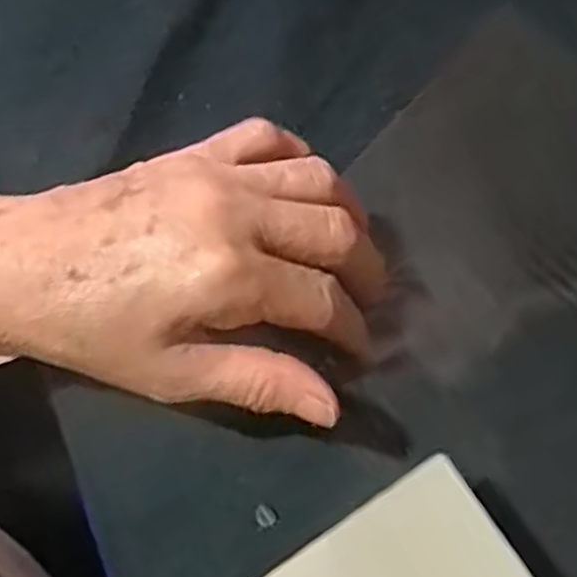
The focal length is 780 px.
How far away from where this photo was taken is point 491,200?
337 mm

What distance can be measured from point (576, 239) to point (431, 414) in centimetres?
9.8

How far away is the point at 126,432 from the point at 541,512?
6.73 inches

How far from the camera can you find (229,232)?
10.33 inches

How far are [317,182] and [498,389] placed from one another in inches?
4.61

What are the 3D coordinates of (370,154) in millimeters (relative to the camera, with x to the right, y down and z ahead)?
(36, -59, 341)

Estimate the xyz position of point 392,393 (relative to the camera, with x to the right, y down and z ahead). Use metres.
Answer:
(0.043, 0.043, 0.326)

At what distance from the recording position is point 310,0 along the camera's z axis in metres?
0.352

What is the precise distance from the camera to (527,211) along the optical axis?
0.337 meters

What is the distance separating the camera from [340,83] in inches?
13.68

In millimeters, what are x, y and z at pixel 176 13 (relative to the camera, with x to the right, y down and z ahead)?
(-51, -125, 352)

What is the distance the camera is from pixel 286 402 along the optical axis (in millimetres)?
277

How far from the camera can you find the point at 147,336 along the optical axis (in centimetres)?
26.0

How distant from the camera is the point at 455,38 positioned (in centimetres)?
35.1

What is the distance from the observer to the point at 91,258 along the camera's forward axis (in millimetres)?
259
